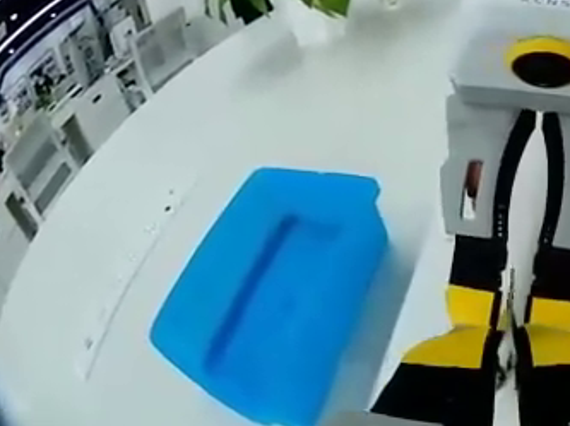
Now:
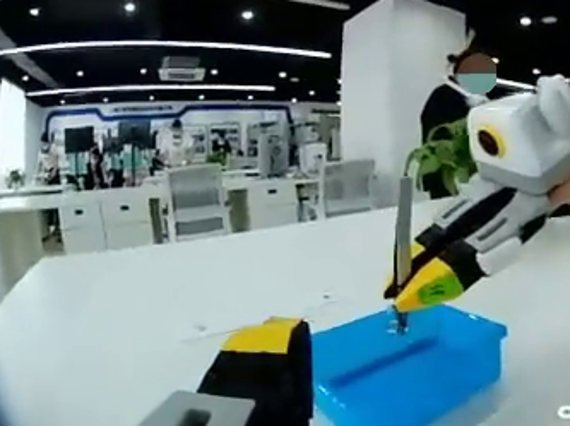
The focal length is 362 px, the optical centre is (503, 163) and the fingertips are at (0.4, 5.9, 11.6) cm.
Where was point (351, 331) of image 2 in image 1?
[210, 252]
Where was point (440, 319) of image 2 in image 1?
[287, 187]
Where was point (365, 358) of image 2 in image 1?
[234, 287]
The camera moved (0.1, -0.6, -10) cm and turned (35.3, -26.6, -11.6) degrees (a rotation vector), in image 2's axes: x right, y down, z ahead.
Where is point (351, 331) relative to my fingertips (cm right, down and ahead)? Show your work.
Match in image 1: (210, 252)
Lens distortion: too large to triangulate
Depth by eye ≈ 29.4 cm
Right of the camera ≈ -14.3 cm
Down from the camera ≈ 15.8 cm
From the fingertips = (right, down, depth) - fingertips = (-14.3, 15.8, 29.4) - (0.4, 5.9, 11.6) = (-14.7, 9.9, 17.8) cm
Between the fingers? no
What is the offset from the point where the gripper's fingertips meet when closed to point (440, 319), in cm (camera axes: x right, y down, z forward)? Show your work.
Match in image 1: (287, 187)
Lens distortion: too large to triangulate
Depth by eye ≈ 34.5 cm
Right of the camera ≈ -6.5 cm
Down from the camera ≈ 16.1 cm
From the fingertips = (right, down, depth) - fingertips = (-6.5, 16.1, 34.5) - (0.4, 5.9, 11.6) = (-6.9, 10.2, 22.9) cm
Between the fingers? no
